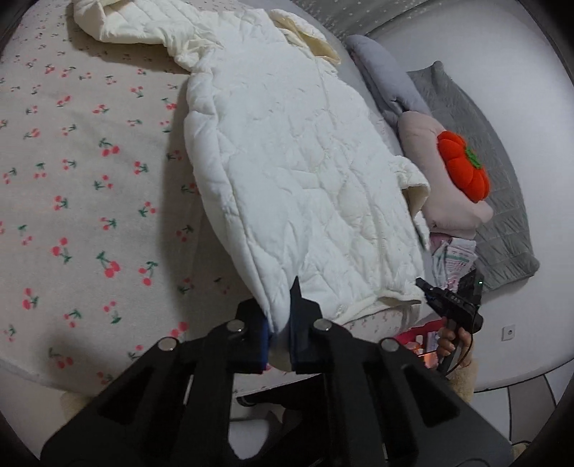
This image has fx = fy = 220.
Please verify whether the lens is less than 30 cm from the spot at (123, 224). Yes.
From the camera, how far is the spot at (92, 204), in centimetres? ~9.2 cm.
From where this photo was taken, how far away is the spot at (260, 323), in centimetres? ~8.3 cm.
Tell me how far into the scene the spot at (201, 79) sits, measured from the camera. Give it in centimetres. ~13.5 cm.
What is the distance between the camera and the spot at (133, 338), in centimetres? ~8.9 cm.
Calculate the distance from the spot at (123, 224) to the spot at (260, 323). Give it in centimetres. ~9.4 cm.
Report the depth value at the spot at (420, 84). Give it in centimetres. ~108.9 cm.
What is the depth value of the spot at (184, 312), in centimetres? ~11.4 cm.
